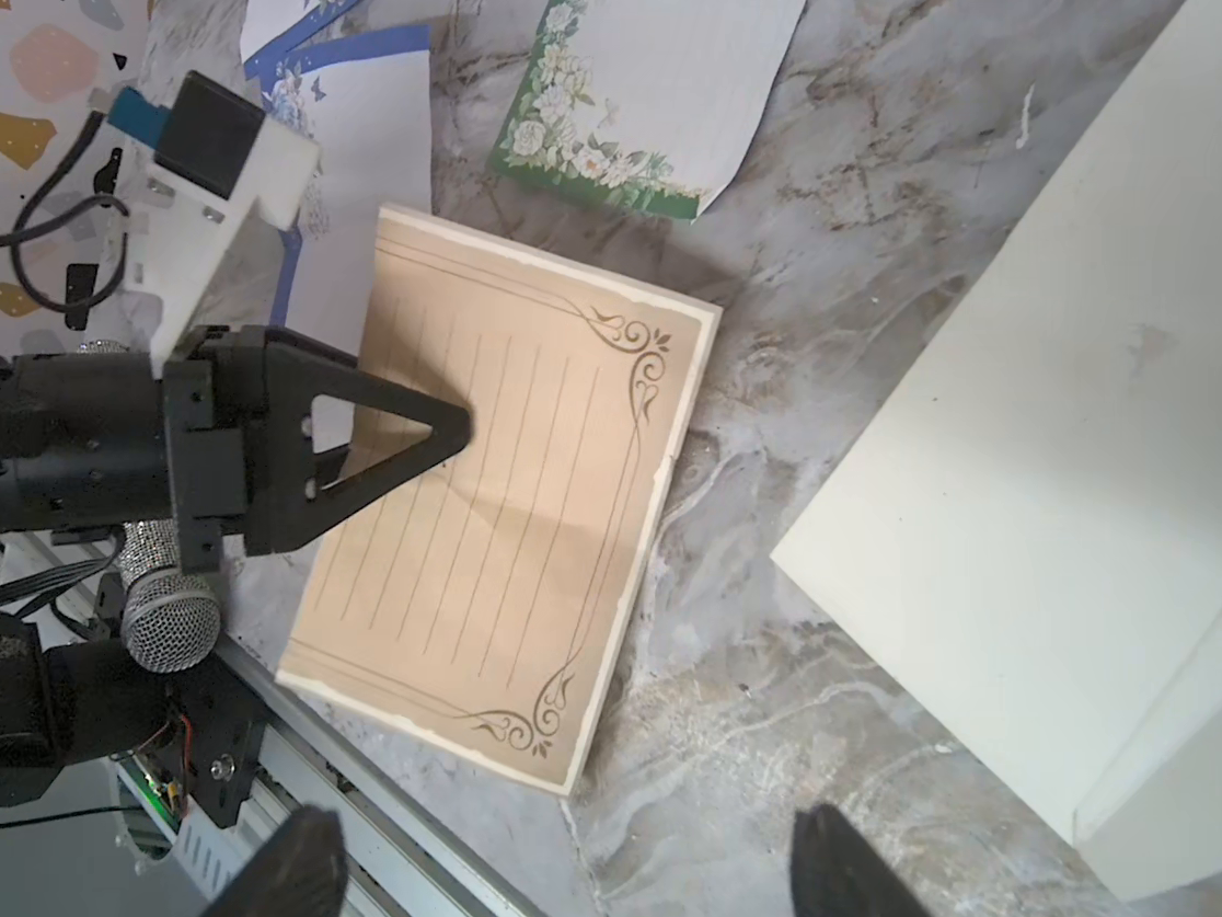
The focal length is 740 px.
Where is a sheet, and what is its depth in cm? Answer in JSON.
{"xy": [471, 594], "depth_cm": 29.1}
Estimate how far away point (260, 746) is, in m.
0.412
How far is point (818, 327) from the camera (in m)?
0.255
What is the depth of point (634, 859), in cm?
27.8
